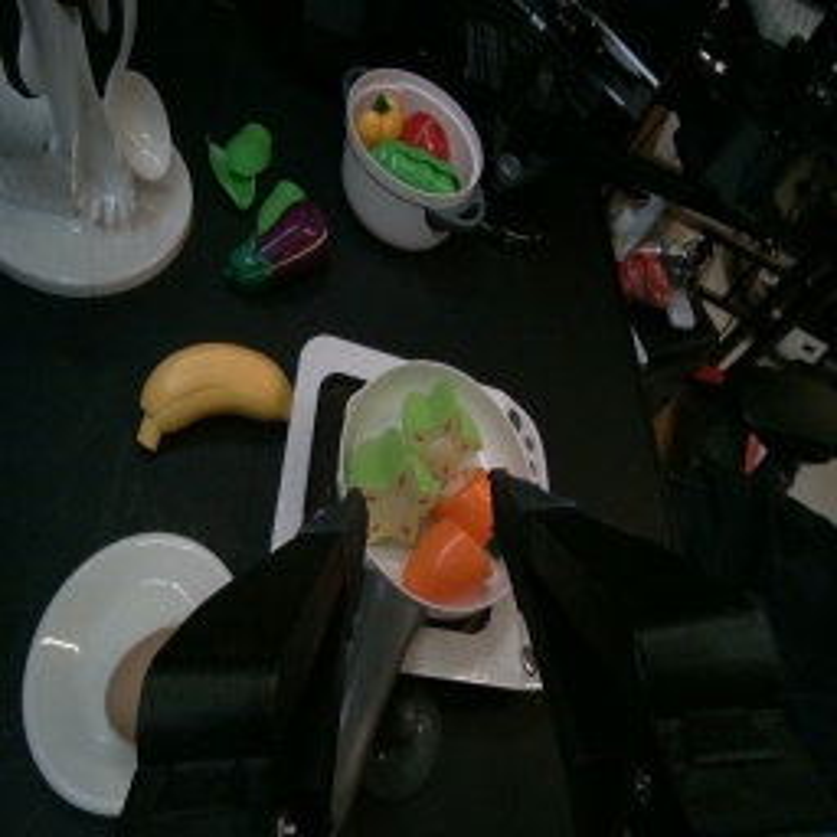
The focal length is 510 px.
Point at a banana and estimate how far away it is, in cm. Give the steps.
Pixel: (191, 384)
Edges: (141, 404), (281, 373)
Size in the image = √((281 - 141)² + (404 - 373)²) = 143 px
True size ≈ 7.9 cm
Distance = focal length × true size / size in the image = 510 × 7.9 / 143 = 28.2 cm
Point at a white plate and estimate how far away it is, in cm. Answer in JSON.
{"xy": [138, 586], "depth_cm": 25.8}
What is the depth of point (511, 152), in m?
0.47
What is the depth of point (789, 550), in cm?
55.1
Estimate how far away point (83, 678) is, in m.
0.24
